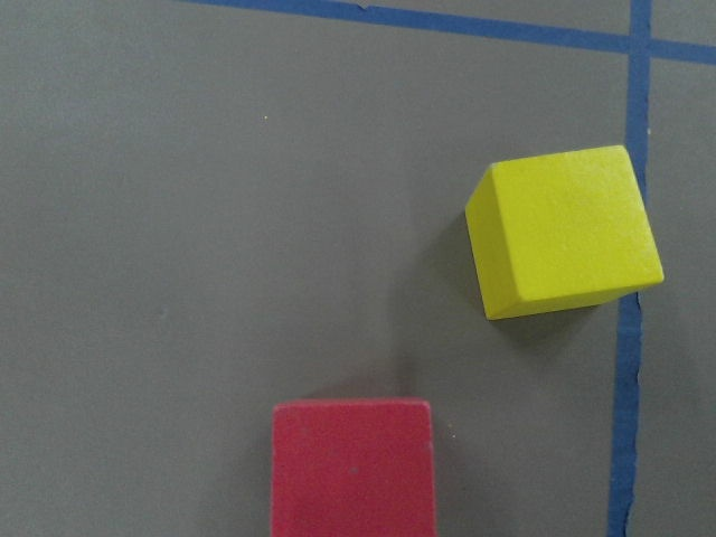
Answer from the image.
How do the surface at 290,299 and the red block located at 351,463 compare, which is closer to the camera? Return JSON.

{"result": "red block located at 351,463"}

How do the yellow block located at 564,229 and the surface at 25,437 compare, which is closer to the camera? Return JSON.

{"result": "yellow block located at 564,229"}

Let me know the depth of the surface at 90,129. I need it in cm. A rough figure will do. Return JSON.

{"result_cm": 24}

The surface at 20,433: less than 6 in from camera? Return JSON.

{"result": false}

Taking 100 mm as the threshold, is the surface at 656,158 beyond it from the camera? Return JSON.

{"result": true}

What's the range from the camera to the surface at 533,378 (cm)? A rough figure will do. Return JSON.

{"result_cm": 21}

